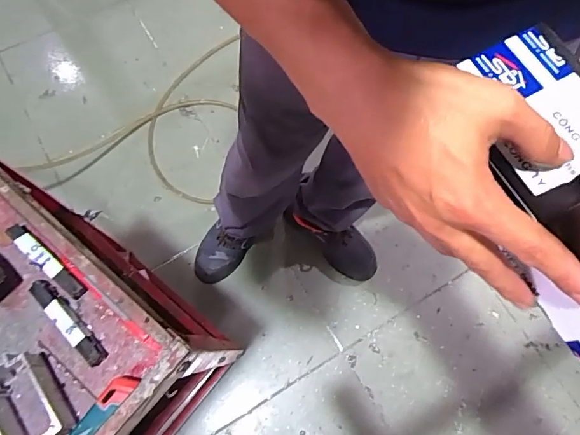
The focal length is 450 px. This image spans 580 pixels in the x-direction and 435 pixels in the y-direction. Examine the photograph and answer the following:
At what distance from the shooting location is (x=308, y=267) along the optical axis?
1.112 metres

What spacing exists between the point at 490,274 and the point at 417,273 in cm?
86.9

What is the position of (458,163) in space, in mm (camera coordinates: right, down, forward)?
(84, -27, 224)

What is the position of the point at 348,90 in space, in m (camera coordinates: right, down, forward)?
(0.030, -0.066, 0.233)

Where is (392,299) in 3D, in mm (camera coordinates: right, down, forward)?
(247, 199, 1084)

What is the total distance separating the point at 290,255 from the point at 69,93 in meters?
0.778

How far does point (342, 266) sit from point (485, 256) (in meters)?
0.853

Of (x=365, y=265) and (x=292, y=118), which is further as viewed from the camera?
(x=365, y=265)

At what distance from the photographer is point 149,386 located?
0.357 meters

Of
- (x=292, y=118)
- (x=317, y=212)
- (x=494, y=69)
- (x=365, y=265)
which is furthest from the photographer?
(x=365, y=265)

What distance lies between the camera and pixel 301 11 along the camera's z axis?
0.235 meters

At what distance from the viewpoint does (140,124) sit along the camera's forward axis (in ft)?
3.998

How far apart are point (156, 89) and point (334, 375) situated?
35.13 inches

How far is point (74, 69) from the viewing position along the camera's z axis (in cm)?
132.5

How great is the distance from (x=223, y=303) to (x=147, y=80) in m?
0.666

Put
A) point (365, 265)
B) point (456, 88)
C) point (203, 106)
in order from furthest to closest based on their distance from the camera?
point (203, 106)
point (365, 265)
point (456, 88)

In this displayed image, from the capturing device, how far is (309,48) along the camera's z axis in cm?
23.7

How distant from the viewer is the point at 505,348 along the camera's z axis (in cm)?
105.7

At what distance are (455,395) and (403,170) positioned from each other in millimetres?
945

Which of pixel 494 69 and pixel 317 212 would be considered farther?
pixel 317 212

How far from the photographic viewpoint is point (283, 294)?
3.568ft

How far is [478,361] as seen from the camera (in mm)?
1043
